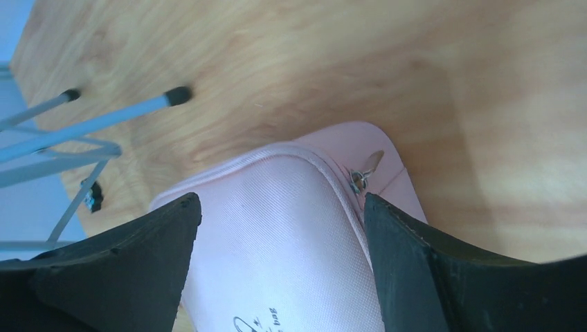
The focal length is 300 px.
I'd like the distance from the camera to pixel (291,287). I need it in mm. No need to be exact. Approximately 186 millimetres.
How far back from the lens is pixel (396,311)? I need it in mm. No need to be exact. Approximately 100 millimetres.
Is the separation between pixel (576,196) and the camera under 310 millimetres? True or false? True.
Does pixel (471,82) lie beyond 100 millimetres of the camera? True or false? True.
So how far away from us is pixel (258,309) in this picture? I need it in mm. No need to be exact. Approximately 211 millimetres.
Where along the depth axis is pixel (317,91), counting from the camera? I need it in mm. No need to be exact. Approximately 251 millimetres.
Between pixel (471,82) and pixel (291,287), how far is it? I need it in mm. No need to be exact. Approximately 173 millimetres.
